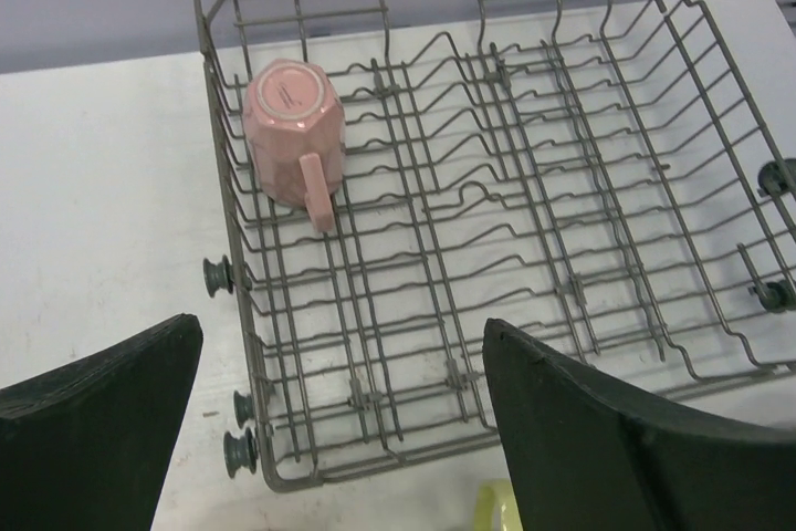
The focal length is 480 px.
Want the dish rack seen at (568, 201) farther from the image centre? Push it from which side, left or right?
left
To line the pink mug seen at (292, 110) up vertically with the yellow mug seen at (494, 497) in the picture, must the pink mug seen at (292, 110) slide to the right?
yes
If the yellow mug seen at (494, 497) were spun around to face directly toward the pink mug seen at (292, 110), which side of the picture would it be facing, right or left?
left
